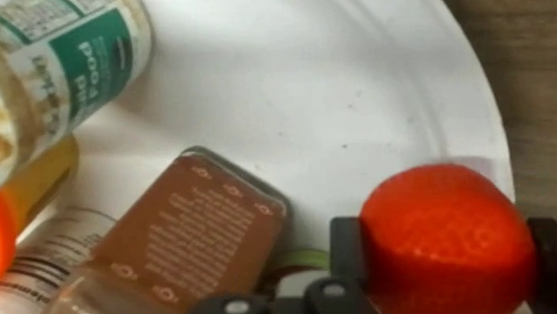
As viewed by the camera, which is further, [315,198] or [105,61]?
[315,198]

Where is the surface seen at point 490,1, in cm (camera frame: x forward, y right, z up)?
(17.8, 6.0, 4.4)

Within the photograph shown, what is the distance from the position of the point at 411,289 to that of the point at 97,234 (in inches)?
4.91

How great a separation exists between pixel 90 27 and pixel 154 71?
1.59 inches

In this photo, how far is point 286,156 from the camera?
0.709ft

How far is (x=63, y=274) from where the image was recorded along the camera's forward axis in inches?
8.35

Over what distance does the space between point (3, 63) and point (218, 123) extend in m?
0.08

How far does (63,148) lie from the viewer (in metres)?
0.22

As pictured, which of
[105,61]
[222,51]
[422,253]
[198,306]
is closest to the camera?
[198,306]

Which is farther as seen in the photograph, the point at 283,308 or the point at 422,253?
the point at 422,253

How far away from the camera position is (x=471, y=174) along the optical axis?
16.6cm

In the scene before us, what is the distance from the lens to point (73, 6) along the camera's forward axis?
175mm

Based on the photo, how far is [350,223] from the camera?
157mm

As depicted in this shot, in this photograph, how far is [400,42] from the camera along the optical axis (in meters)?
0.17

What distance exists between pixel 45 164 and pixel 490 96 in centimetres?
14.0

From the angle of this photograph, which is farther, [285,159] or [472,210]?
[285,159]

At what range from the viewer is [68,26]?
0.17 m

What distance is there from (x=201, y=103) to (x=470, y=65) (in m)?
0.09

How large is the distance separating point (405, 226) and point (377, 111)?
5.6 cm

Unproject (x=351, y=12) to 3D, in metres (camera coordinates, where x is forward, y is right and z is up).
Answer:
(0.176, 0.020, 0.040)

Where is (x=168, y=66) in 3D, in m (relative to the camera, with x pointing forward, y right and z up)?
(0.212, -0.035, 0.029)

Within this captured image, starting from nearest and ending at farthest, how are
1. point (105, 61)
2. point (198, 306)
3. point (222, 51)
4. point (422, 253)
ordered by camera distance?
point (198, 306), point (422, 253), point (105, 61), point (222, 51)

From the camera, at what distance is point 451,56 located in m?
0.17
